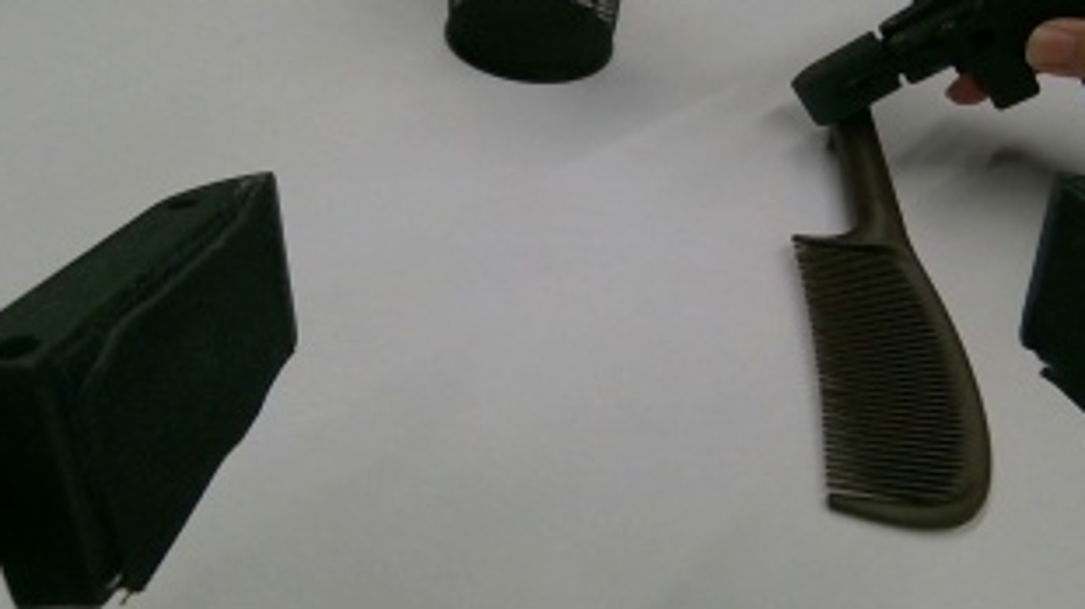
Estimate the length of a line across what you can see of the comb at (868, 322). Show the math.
Real size ≈ 4.7 cm
Opposite edges: (812, 330), (948, 313)
Apparent size = √((948 - 812)² + (330 - 313)²) = 137 px
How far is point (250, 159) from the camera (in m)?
0.279
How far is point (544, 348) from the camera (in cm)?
23.3
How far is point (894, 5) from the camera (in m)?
0.496
